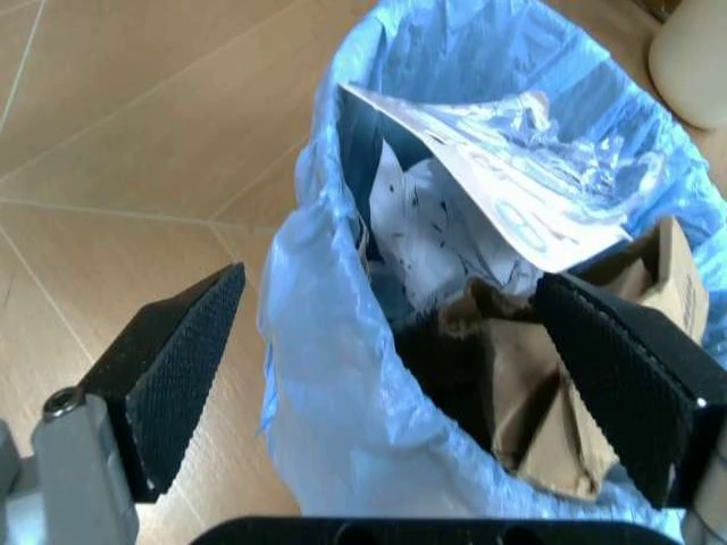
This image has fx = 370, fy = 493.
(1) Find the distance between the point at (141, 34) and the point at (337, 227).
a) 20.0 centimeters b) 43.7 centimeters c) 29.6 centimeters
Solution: b) 43.7 centimeters
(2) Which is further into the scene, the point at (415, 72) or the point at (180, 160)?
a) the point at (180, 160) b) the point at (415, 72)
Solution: a) the point at (180, 160)
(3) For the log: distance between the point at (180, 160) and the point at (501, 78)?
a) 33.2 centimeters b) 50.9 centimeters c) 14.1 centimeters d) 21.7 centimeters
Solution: a) 33.2 centimeters
